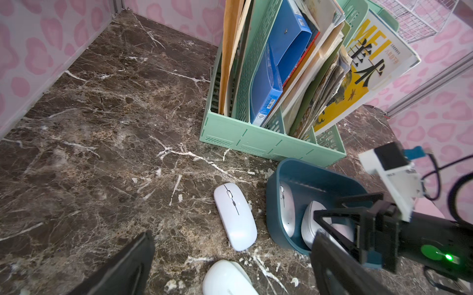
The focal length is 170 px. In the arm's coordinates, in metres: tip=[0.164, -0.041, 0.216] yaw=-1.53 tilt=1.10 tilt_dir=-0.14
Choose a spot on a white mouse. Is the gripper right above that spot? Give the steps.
White mouse: pixel (230, 201)
Going straight down, the gripper lands at: (185, 257)
Gap right in the picture ~ 0.064 m
Gap up in the picture ~ 0.080 m
Picture right, in the arm's axes = (cos(yaw), sin(yaw)) = (cos(-1.53), sin(-1.53)) = (0.041, -0.999)
Picture up, in the arm's axes = (-sin(yaw), cos(yaw)) = (0.999, 0.041)
Move = gap right * picture right + gap up * picture up = 0.064 * (0.041, -0.999) + 0.080 * (0.999, 0.041) = (0.083, -0.061) m
Target = tip + move = (0.164, -0.041) + (0.083, -0.061) = (0.247, -0.102) m
Distance to move = sqrt(0.083**2 + (-0.061)**2) = 0.103 m
Lined up (within 0.02 m)? 0.103 >= 0.02, so no
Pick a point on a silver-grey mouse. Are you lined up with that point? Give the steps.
Silver-grey mouse: pixel (288, 210)
Going straight down, the gripper lands at: (185, 257)
Gap right in the picture ~ 0.182 m
Gap up in the picture ~ 0.074 m
Picture right, in the arm's axes = (cos(yaw), sin(yaw)) = (cos(-1.53), sin(-1.53)) = (0.041, -0.999)
Picture up, in the arm's axes = (-sin(yaw), cos(yaw)) = (0.999, 0.041)
Move = gap right * picture right + gap up * picture up = 0.182 * (0.041, -0.999) + 0.074 * (0.999, 0.041) = (0.081, -0.179) m
Target = tip + move = (0.164, -0.041) + (0.081, -0.179) = (0.245, -0.220) m
Distance to move = sqrt(0.081**2 + (-0.179)**2) = 0.196 m
Lined up (within 0.02 m)? 0.196 >= 0.02, so no
